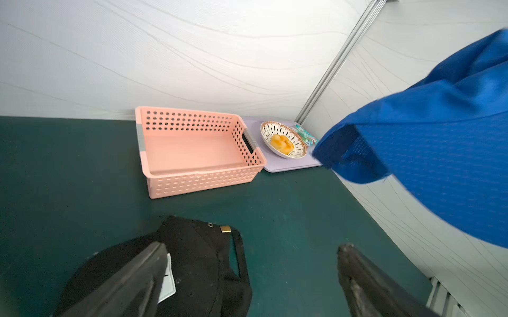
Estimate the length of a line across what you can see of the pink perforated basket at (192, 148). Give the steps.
Real size ≈ 21.3 cm
Opposite edges: (194, 110), (208, 189)
Size in pixels = √((208 − 194)² + (189 − 110)²) = 80 px
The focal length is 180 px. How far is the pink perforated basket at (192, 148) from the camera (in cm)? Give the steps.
Distance from the camera = focal length × real size / size in pixels = 180 × 21.3 / 80 = 47.9 cm
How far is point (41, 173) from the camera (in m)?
0.32
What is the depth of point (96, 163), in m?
0.38
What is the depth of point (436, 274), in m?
0.56
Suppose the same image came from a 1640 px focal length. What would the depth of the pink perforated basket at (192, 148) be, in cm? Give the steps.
Distance from the camera = focal length × real size / size in pixels = 1640 × 21.3 / 80 = 436.6 cm
